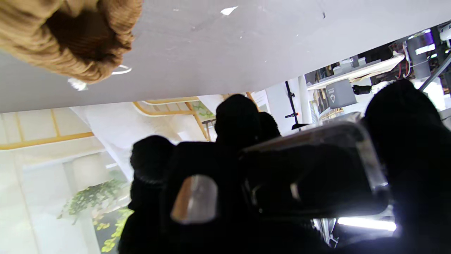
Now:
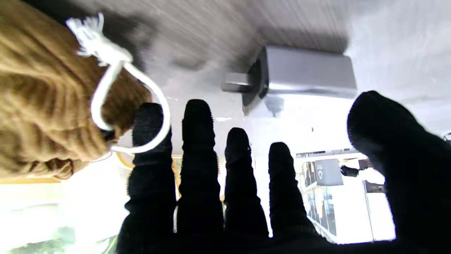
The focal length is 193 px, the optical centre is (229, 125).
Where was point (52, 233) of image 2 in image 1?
[105, 176]
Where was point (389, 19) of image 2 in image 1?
out of view
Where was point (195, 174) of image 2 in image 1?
moved
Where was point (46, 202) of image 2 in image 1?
[89, 153]
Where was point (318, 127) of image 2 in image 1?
[330, 13]
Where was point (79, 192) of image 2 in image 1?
[114, 141]
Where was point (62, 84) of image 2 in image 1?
out of view
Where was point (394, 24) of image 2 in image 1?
out of view
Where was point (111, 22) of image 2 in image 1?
out of view
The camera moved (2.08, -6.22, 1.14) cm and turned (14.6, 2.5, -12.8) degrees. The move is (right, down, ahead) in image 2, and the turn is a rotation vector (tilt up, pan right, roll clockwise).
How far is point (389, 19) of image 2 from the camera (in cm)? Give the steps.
In image 1: out of view, so can't triangulate
Depth ≈ 8.9 cm
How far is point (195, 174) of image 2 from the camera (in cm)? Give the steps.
In image 1: it moved, so can't triangulate
Depth ≈ 9.6 cm
